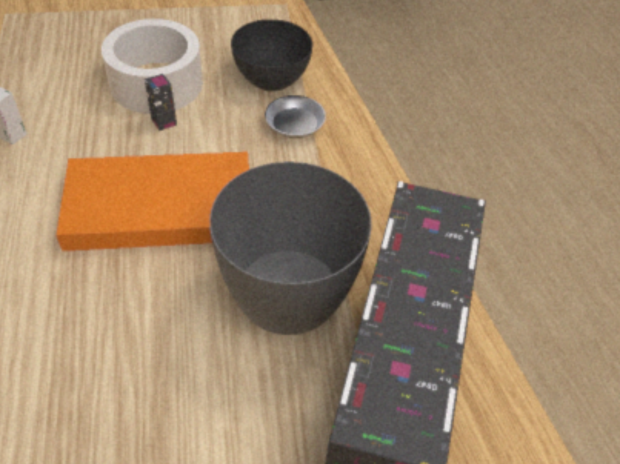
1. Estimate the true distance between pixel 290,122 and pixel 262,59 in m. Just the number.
0.106
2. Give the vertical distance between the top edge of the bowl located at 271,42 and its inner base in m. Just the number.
0.041
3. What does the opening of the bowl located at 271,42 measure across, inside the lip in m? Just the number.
0.085
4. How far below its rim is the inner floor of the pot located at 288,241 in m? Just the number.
0.093
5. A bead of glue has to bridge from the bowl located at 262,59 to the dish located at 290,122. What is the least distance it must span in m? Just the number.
0.013
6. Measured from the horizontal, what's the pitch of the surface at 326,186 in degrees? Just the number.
86
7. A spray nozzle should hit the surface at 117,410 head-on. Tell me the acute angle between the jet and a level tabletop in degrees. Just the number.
90
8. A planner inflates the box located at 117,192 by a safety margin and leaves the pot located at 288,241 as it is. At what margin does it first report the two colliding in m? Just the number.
0.013
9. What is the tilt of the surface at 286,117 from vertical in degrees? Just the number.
89
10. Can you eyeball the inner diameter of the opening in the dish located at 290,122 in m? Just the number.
0.060
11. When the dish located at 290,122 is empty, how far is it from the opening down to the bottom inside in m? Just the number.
0.010
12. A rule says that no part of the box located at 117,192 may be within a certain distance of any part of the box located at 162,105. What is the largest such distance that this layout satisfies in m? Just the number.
0.058
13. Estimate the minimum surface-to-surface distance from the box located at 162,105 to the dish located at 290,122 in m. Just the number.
0.090
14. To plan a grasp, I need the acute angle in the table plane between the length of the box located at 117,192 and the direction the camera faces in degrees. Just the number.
81
